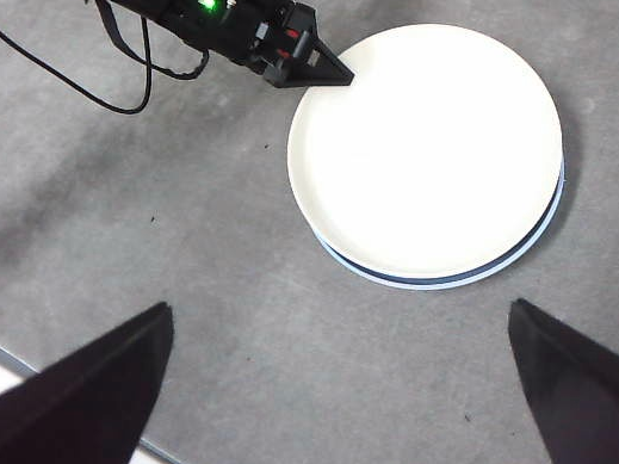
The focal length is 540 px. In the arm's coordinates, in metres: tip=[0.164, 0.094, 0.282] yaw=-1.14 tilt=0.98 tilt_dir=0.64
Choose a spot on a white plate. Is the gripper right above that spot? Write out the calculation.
White plate: at (425, 166)
Spot straight below the gripper: (468, 459)
Error right in the image ≈ -0.004 m
Error up in the image ≈ 0.201 m
Image right, in the arm's axes = (cos(yaw), sin(yaw)) = (cos(-1.14), sin(-1.14)) = (0.418, -0.909)
Image up, in the arm's axes = (-sin(yaw), cos(yaw)) = (0.909, 0.418)
Move = error right × image right + error up × image up = -0.004 × (0.418, -0.909) + 0.201 × (0.909, 0.418) = (0.181, 0.088) m
New position = tip + move = (0.164, 0.094) + (0.181, 0.088) = (0.345, 0.182) m
Length of the move = √(0.181² + 0.088²) = 0.201 m
Lined up (within 0.02 m)? 0.201 ≥ 0.02, so no
